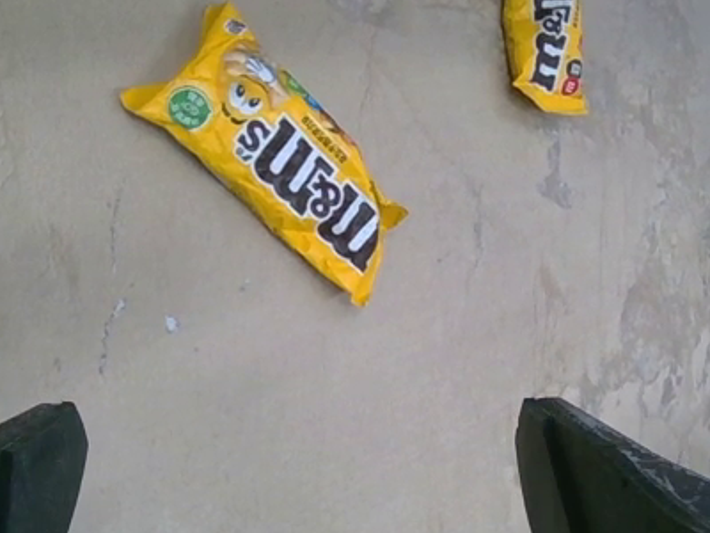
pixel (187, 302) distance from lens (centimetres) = 29
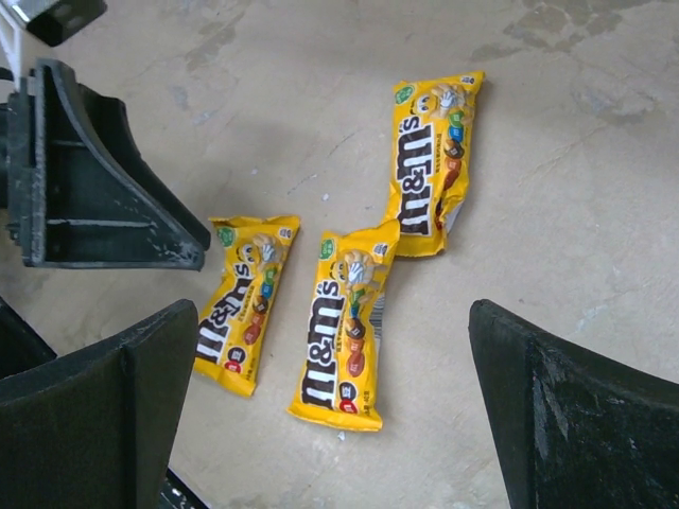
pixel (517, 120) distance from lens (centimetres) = 30
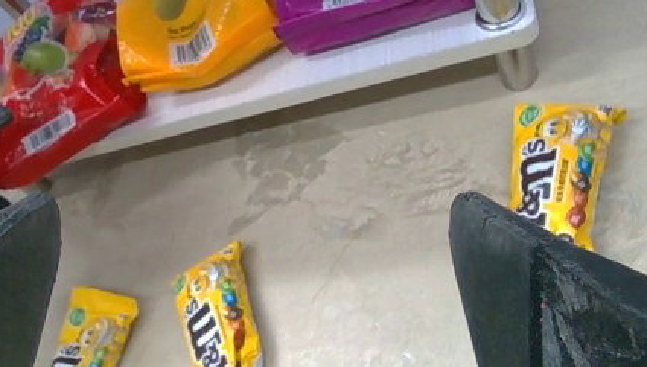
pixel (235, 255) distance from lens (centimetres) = 47
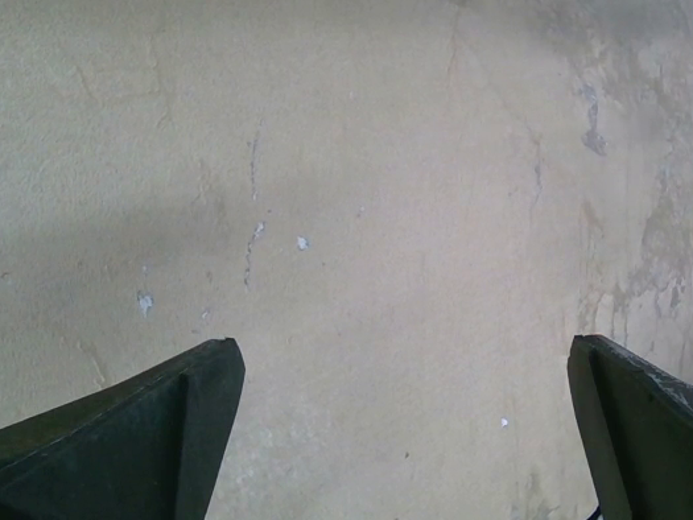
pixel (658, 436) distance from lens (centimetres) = 9
